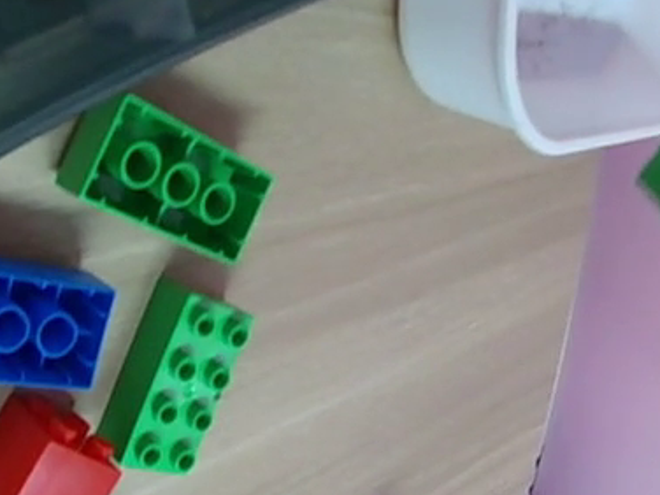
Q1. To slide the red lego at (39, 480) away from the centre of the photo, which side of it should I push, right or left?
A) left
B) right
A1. B

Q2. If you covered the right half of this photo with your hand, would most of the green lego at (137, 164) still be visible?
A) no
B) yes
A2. B

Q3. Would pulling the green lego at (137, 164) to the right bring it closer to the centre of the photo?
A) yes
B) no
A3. A

